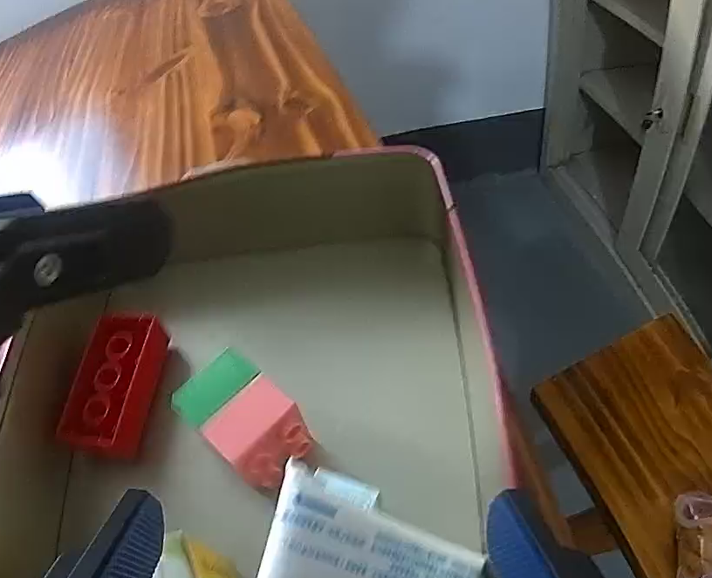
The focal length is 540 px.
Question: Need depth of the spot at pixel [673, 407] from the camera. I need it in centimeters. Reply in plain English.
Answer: Along the camera's viewing axis, the spot at pixel [673, 407] is 49.8 cm out.

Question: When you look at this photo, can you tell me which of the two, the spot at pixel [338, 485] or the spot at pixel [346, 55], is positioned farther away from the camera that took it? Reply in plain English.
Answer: In this photo, of the spot at pixel [338, 485] and the spot at pixel [346, 55], the more distant one is the spot at pixel [346, 55].

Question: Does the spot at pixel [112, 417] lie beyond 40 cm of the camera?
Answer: No.

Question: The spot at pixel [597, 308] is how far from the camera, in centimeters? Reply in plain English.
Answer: Relative to the camera, the spot at pixel [597, 308] sits at a depth of 109.7 cm.

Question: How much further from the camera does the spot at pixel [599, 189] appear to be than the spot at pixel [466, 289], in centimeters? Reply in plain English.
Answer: Along the depth axis, the spot at pixel [599, 189] lies beyond the spot at pixel [466, 289] by 108.2 cm.

